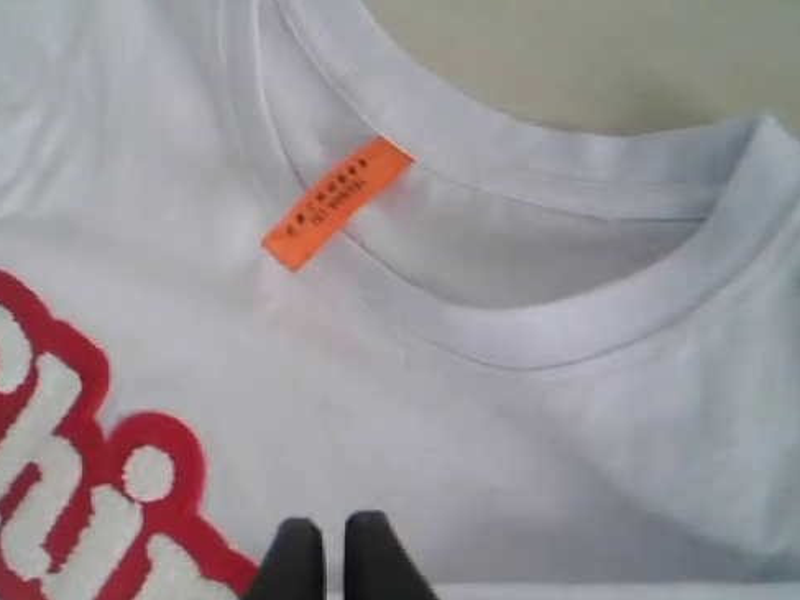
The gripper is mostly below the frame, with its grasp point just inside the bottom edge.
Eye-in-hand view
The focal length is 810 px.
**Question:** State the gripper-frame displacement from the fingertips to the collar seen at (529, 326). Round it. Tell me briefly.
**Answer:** Estimate: 5 cm right, 1 cm up and 10 cm forward.

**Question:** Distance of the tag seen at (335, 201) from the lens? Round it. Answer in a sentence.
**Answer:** It's roughly 24 cm from the lens.

